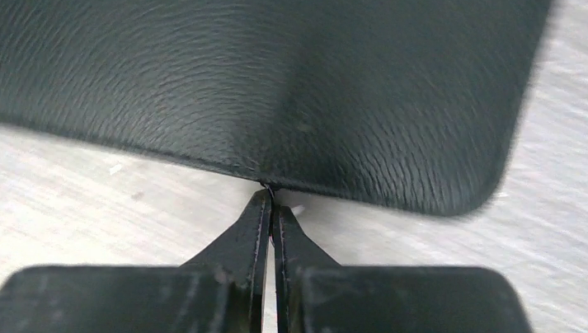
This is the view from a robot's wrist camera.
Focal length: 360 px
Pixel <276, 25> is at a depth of 133 millimetres.
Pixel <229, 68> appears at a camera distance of 138 millimetres.
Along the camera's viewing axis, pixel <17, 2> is 141 millimetres out.
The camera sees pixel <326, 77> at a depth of 135 millimetres.
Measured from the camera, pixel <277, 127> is 140 millimetres away.
